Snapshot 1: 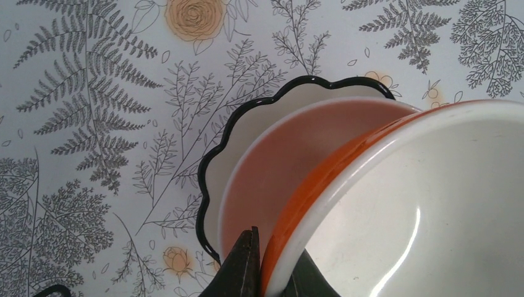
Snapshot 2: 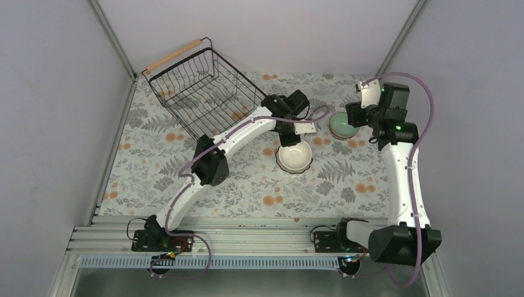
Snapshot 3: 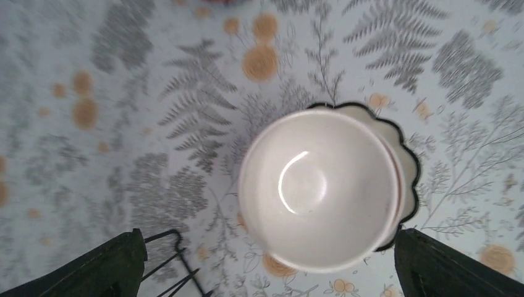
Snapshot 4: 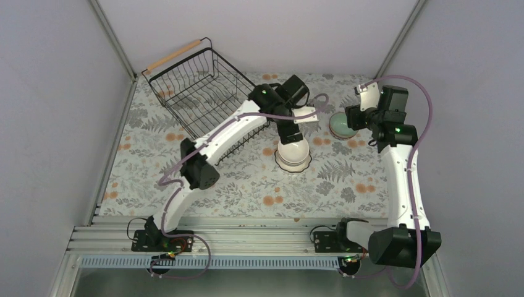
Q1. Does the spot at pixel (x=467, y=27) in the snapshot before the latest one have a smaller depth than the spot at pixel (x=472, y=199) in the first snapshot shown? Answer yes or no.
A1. No

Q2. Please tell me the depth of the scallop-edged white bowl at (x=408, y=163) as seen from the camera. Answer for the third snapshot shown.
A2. 0.218m

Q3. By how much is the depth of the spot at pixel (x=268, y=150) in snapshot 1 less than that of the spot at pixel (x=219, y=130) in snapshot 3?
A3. 0.178m

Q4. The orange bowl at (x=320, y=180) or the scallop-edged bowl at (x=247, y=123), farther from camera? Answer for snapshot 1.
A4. The scallop-edged bowl

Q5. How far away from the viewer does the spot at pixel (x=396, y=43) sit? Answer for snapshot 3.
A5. 0.270m

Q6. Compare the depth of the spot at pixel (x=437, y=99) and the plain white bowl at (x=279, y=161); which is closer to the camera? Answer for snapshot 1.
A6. The plain white bowl at (x=279, y=161)

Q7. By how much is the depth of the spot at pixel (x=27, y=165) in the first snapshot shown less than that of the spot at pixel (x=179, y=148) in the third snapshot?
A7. 0.129m

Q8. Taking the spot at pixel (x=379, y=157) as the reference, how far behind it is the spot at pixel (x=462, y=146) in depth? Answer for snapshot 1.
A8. 0.032m

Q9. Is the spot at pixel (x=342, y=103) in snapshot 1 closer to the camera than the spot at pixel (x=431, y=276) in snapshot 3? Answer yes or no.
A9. No

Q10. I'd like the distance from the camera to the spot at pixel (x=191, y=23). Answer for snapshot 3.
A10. 0.318m

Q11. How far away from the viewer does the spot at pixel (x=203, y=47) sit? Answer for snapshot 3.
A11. 0.314m

